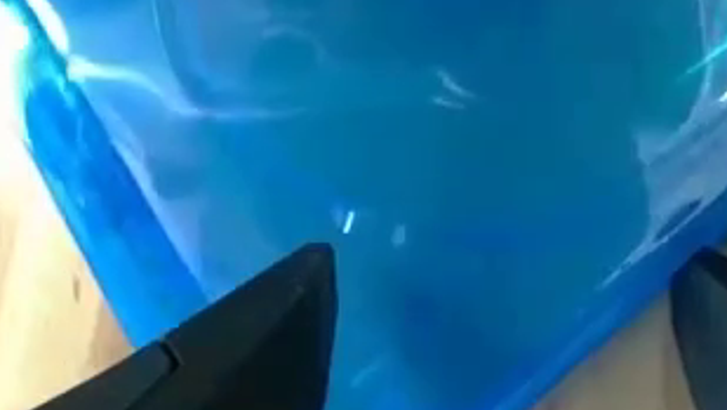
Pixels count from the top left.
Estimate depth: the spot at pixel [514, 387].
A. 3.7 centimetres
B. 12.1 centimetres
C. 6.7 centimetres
B

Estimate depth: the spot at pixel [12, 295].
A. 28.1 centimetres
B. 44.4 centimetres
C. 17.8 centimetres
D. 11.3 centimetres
C

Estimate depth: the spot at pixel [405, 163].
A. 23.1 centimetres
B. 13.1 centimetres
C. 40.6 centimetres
B

